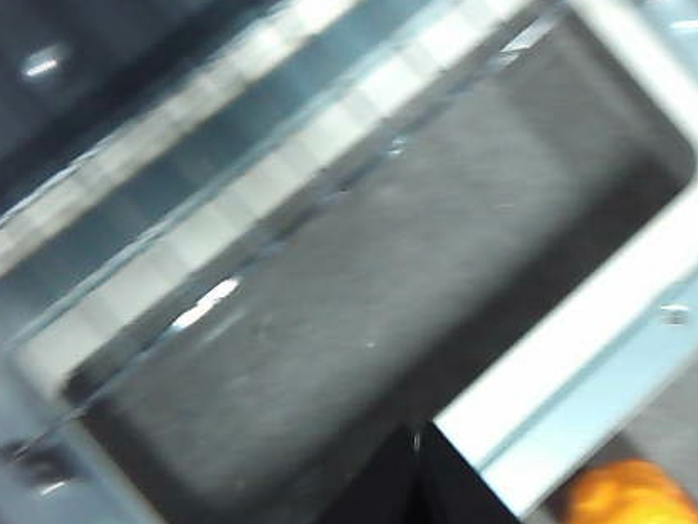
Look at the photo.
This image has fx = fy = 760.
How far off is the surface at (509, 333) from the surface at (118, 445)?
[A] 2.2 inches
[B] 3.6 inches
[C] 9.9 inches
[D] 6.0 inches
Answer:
D
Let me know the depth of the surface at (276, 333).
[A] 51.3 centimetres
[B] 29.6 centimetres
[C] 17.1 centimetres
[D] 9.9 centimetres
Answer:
B
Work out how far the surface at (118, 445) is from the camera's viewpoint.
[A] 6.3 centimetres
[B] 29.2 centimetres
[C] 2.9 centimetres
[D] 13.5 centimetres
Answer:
B
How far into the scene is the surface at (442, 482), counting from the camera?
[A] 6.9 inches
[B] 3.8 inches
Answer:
B
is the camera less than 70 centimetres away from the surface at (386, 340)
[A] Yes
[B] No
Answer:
A
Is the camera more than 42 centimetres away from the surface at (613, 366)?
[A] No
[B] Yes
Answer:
A
